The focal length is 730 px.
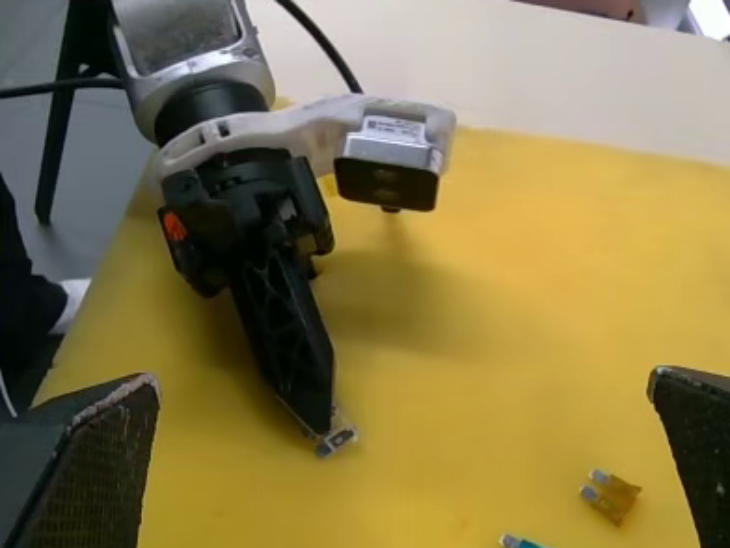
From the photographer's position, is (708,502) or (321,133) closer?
(708,502)

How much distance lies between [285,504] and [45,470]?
0.19m

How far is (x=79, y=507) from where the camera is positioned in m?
0.07

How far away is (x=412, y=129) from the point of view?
0.908 ft

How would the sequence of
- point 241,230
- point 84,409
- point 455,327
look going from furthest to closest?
point 455,327, point 241,230, point 84,409

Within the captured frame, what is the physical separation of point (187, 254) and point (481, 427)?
13.0 cm

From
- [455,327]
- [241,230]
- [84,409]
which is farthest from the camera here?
[455,327]

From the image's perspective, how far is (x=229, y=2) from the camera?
302 mm

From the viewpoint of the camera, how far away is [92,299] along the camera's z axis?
0.30 metres

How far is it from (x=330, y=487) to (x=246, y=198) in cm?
10.6

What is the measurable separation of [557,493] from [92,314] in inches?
7.62

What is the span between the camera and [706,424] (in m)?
0.09

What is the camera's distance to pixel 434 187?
0.28m

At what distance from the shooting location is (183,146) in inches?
10.74

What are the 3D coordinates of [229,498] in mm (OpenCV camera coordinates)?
(-46, 77, 245)

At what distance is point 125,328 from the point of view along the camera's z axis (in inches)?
11.38

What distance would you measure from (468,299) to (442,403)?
0.198 ft

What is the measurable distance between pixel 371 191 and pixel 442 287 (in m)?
0.06

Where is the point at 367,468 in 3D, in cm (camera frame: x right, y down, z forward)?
(0.1, 7.1, 26.1)

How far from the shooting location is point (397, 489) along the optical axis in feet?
0.84

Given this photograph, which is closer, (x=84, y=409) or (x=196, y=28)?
(x=84, y=409)

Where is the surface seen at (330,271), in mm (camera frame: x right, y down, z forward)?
(-15, 0, 328)

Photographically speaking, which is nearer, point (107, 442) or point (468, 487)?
point (107, 442)
